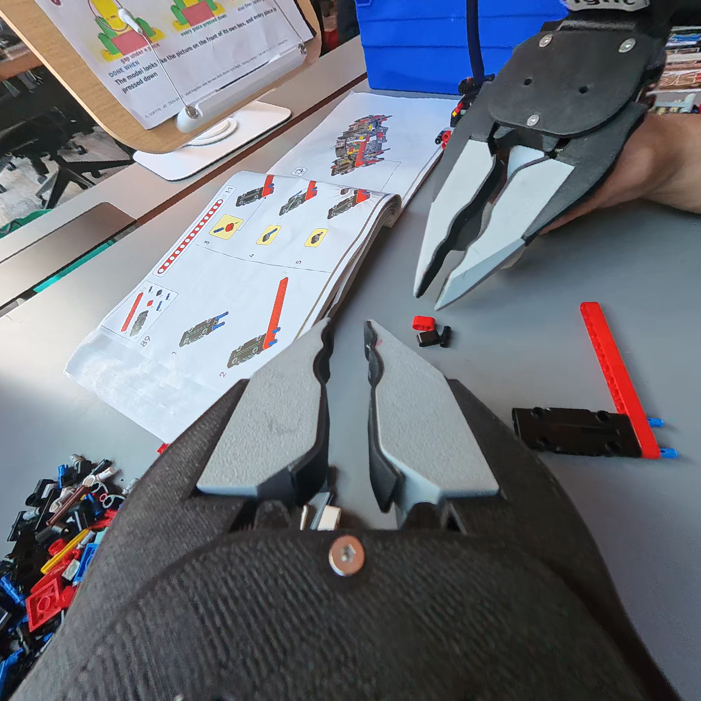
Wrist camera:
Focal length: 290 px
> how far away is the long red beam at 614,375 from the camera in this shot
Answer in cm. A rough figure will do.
17
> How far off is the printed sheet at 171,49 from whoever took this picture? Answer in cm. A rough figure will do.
31
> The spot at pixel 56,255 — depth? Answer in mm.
350
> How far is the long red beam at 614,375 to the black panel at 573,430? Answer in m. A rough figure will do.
0.05
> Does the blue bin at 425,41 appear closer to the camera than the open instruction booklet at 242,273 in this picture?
No
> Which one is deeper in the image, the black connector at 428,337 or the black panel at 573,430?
black connector
